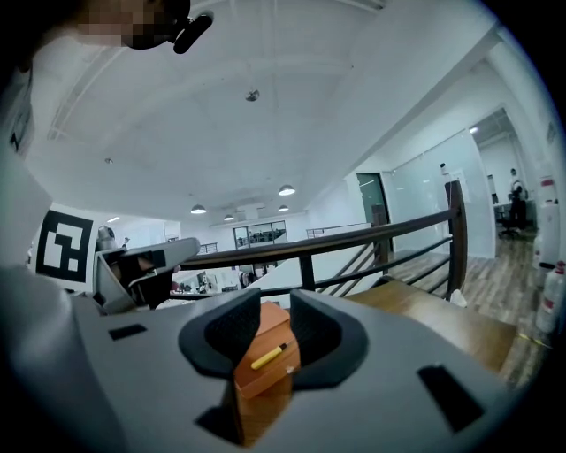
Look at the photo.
(1) Give me the range from the camera to the point at (302,150).
Solution: 11.5 ft
(2) Estimate how far from the lens the point at (382,216) is.
Solution: 6.4 ft
(3) Compared with the point at (179,153), is the point at (268,103) closer to the camera? Yes or no?
Solution: yes
(4) depth check: the point at (261,113) beyond the point at (224,256)? Yes or no?
Solution: yes
(5) Depth to the point at (375,264), please.
Solution: 6.4 ft
(6) How far apart are the point at (224,256) and the point at (261,113) in real space, point to point?
Solution: 9.2 ft
